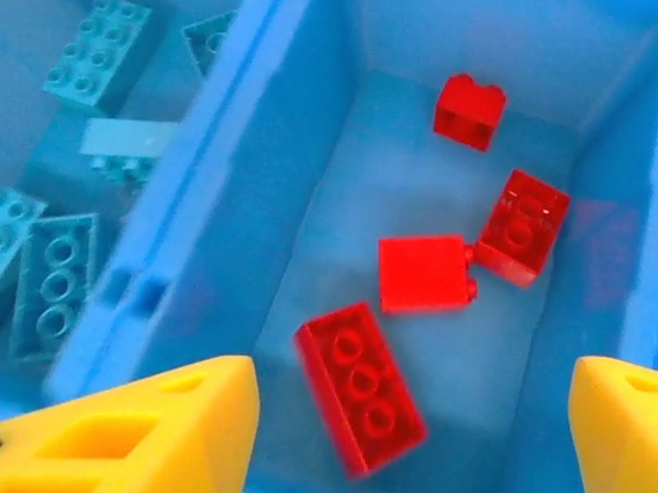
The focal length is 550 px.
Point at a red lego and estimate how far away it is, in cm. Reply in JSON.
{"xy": [374, 422], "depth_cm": 23.0}
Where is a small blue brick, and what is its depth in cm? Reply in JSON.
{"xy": [97, 72], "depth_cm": 28.9}
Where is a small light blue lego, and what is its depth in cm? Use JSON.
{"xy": [59, 255], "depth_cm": 25.6}
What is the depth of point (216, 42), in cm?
30.0
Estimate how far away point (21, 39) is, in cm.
26.5
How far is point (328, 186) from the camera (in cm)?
29.0
